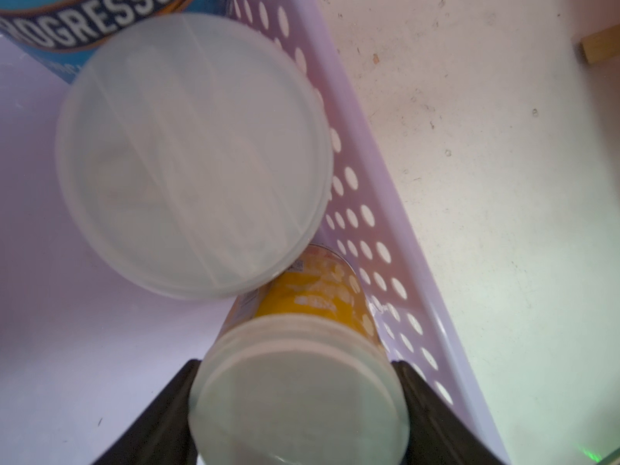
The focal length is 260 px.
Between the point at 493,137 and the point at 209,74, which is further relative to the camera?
the point at 493,137

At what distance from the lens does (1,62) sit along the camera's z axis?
12.7 centimetres

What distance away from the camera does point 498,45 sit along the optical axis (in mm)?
186

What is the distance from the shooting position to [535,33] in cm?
19.2

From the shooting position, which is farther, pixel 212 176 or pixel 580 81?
pixel 580 81

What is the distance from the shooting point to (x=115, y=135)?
0.213 feet

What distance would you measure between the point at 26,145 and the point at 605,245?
0.385 m

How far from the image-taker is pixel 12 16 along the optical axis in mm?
59

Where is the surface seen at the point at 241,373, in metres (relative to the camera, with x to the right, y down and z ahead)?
(-0.017, 0.032, 0.062)

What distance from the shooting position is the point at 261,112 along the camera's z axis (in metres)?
0.069

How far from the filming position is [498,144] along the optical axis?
187 mm

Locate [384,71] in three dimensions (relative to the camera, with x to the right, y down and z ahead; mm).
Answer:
(47, -98, 169)

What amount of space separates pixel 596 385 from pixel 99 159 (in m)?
0.330

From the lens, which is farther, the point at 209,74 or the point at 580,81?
the point at 580,81

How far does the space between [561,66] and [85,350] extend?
0.358 metres

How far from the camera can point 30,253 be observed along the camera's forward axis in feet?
0.431

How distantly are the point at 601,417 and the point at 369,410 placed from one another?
0.266m
